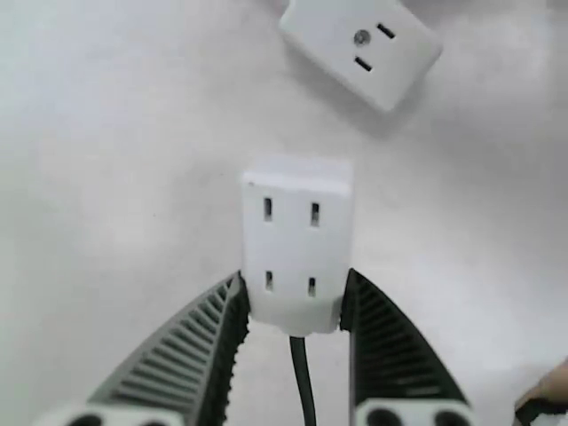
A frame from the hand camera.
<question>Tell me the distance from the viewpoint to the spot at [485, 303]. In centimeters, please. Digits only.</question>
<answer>19.9</answer>
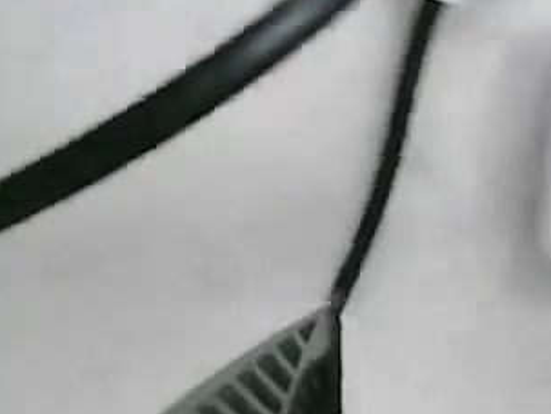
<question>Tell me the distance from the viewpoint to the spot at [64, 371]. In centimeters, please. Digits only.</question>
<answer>22.7</answer>
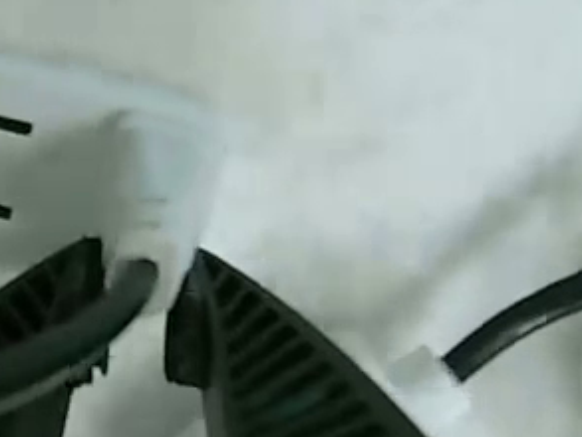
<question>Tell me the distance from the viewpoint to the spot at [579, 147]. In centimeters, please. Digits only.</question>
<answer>14.6</answer>
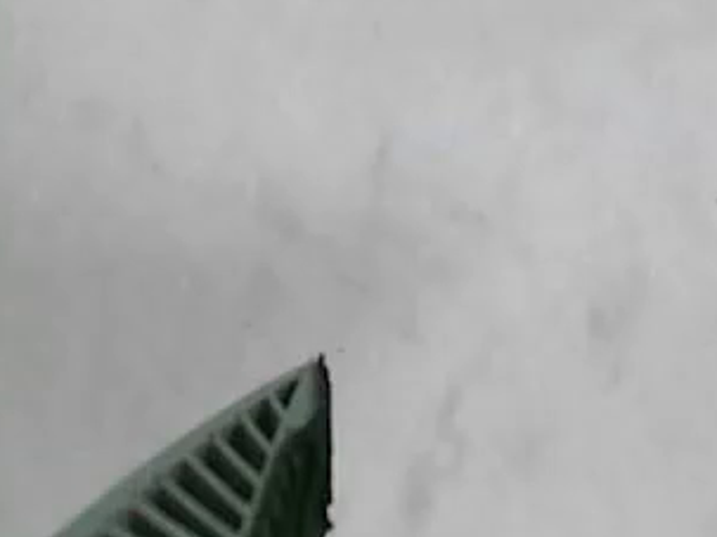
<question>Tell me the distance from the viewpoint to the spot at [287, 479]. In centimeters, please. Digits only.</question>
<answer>10.7</answer>
